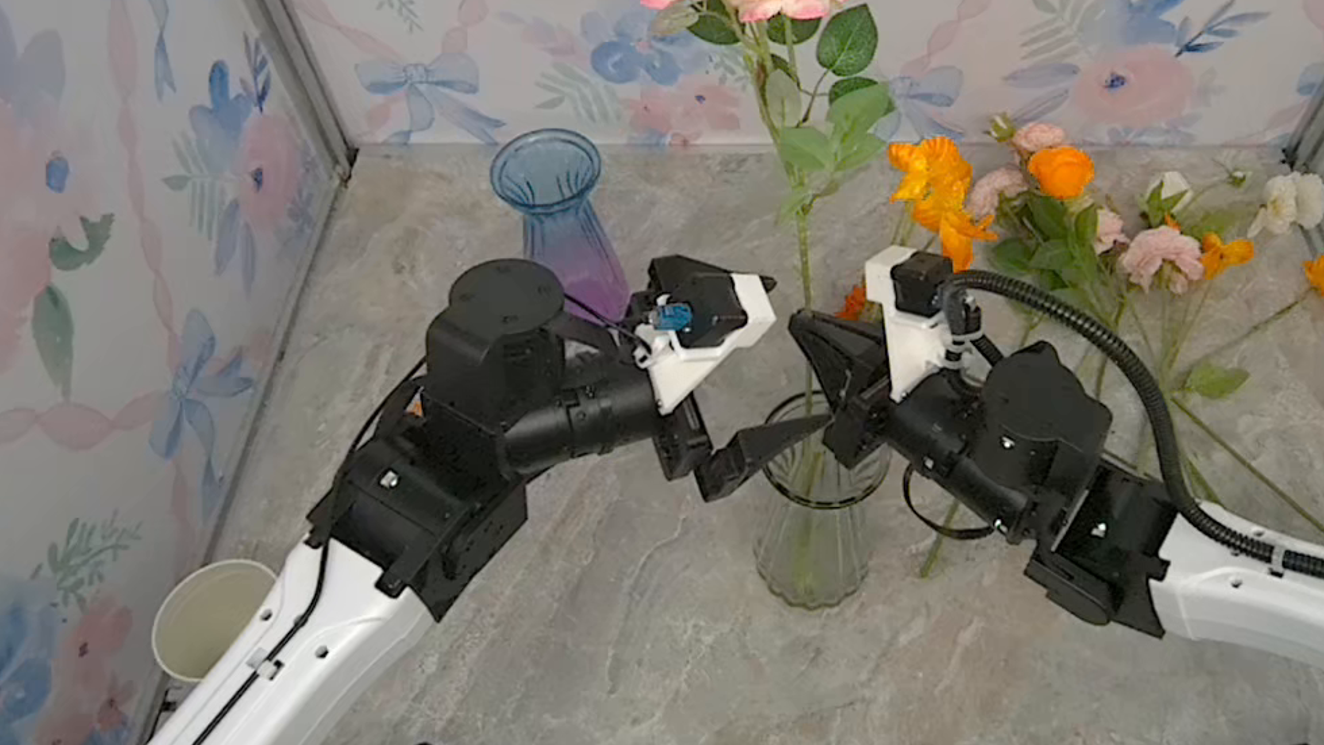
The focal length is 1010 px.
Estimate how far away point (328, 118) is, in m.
1.203
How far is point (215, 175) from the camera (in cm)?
101.1
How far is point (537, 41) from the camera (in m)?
1.145
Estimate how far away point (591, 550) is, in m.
0.920
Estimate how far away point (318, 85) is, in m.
1.176
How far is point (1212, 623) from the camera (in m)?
0.543
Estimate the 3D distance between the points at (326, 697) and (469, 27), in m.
0.831
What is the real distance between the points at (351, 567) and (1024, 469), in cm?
35.3
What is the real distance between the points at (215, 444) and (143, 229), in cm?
24.3
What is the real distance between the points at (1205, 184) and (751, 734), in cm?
81.1
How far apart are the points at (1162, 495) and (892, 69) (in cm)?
69.9
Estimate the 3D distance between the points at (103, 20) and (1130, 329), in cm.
99.8
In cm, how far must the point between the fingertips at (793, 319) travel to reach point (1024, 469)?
20.7
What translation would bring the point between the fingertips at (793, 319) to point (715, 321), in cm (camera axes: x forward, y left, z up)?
-20.5, 4.5, 1.2
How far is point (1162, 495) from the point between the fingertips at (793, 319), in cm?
26.3
